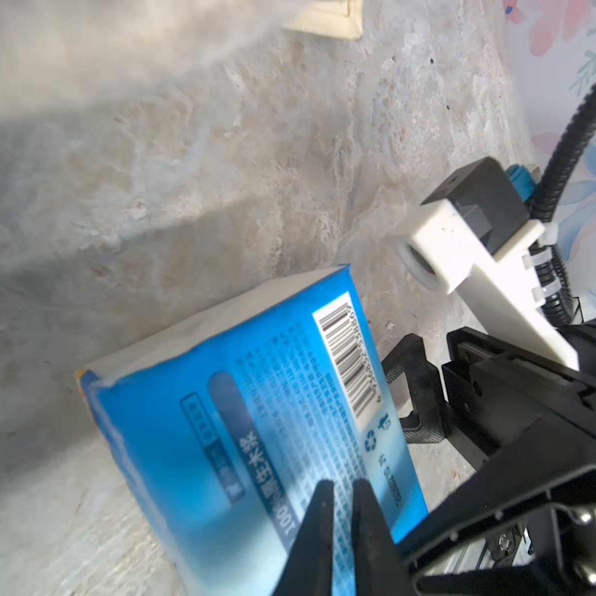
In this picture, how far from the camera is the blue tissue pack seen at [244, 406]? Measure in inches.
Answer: Roughly 3.8 inches.
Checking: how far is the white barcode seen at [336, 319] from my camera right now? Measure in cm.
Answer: 12.2 centimetres, roughly.
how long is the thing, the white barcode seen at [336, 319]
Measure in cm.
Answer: Looks like 4.5 centimetres.
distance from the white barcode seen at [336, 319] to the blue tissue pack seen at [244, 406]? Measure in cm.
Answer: Best guess: 4.3 centimetres.
